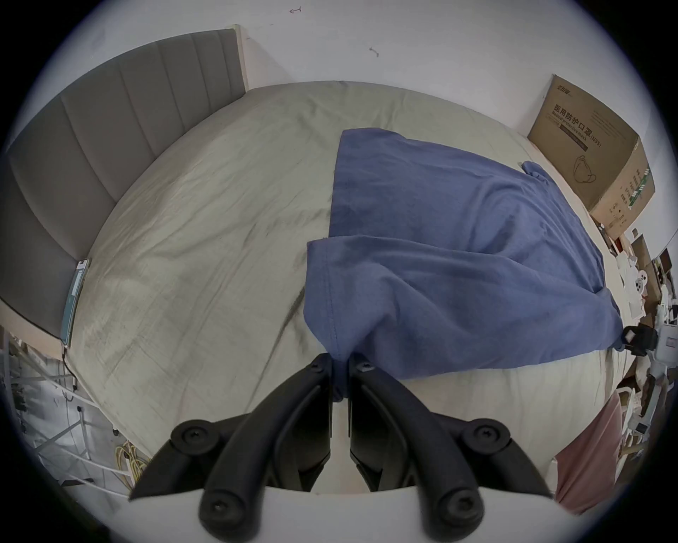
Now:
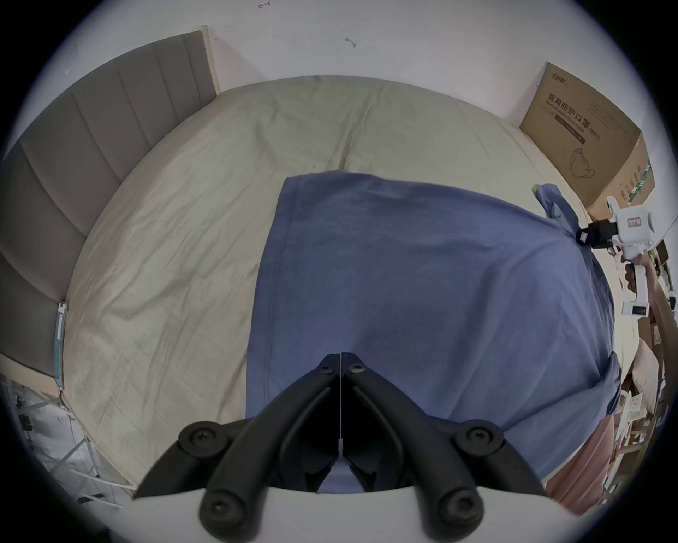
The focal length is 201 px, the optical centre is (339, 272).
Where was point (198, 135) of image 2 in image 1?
[240, 121]
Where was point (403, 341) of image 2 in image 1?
[445, 269]
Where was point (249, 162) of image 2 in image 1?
[300, 142]
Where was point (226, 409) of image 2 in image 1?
[290, 326]
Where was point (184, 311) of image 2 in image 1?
[248, 244]
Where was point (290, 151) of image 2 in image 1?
[336, 138]
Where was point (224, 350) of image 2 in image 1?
[291, 272]
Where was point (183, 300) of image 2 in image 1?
[246, 235]
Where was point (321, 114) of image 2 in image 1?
[355, 112]
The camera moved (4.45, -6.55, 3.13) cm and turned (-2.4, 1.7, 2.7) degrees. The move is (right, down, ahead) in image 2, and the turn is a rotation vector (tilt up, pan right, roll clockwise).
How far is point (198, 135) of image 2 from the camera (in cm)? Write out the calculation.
Match in image 1: (240, 121)
Lens distortion: too large to triangulate
Depth by eye: about 30.7 cm
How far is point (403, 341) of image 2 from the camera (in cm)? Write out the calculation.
Match in image 1: (445, 269)
Lens distortion: too large to triangulate
Depth by eye: about 13.9 cm
